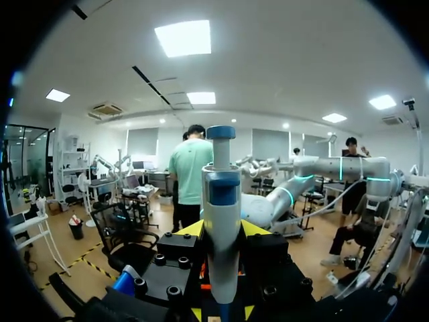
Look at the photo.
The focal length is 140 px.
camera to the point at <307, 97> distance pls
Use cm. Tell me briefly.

The depth of the point at <307, 97> is 235 cm.

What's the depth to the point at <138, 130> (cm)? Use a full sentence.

The distance from the camera to the point at <138, 130> comes out to 525 cm.

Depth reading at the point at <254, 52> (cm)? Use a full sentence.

Looking through the camera, the point at <254, 52> is about 134 cm away.

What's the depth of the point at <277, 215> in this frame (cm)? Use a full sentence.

The camera is separated from the point at <277, 215> by 48 cm.

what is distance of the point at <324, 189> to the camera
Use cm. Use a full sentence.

Along the camera's viewing axis, the point at <324, 189> is 313 cm out.

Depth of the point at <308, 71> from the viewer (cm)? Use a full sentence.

Looking through the camera, the point at <308, 71> is about 148 cm away.

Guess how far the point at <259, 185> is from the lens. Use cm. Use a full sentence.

The estimated depth of the point at <259, 185> from the camera is 419 cm.

